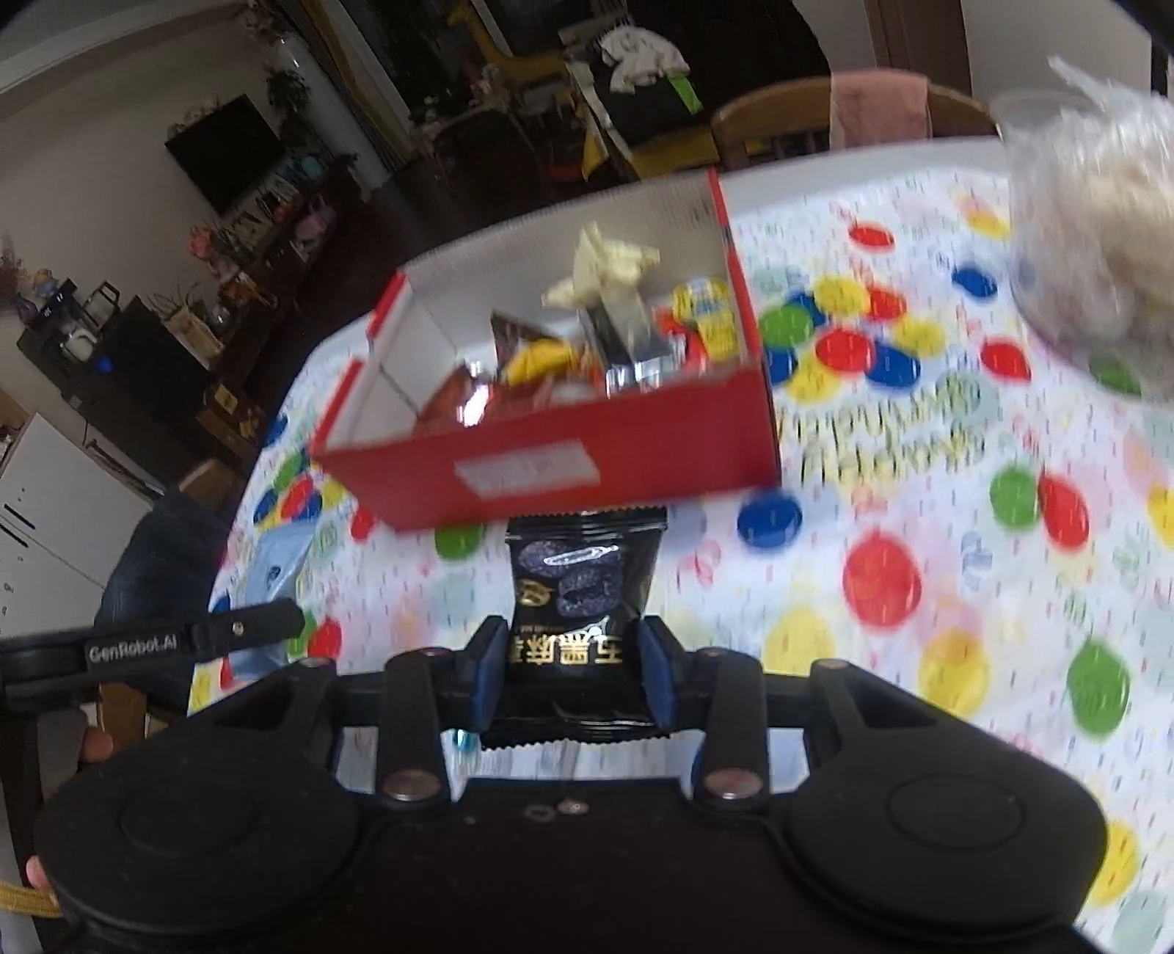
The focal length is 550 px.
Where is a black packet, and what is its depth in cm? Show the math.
Pixel: (580, 568)
Opposite edges: (570, 739), (578, 514)
Size in pixels = √((578 − 570)² + (739 − 514)²) = 225 px
Real size ≈ 6.1 cm
Depth = focal length × real size / size in pixels = 550 × 6.1 / 225 = 14.9 cm
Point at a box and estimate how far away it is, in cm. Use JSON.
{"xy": [695, 435], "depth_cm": 26.8}
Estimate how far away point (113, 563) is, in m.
1.435
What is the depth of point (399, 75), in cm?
341.6
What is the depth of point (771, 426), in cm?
26.0
